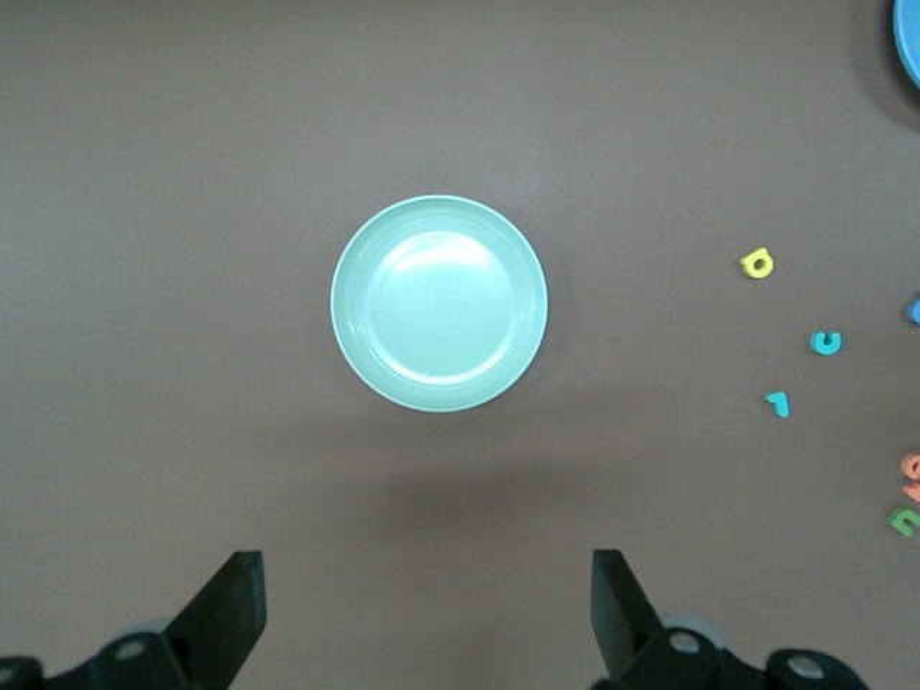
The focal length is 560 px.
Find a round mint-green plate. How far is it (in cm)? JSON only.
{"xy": [439, 286], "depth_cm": 52.4}
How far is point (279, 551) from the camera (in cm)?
55.8
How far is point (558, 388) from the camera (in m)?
0.539
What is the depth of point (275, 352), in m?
0.536
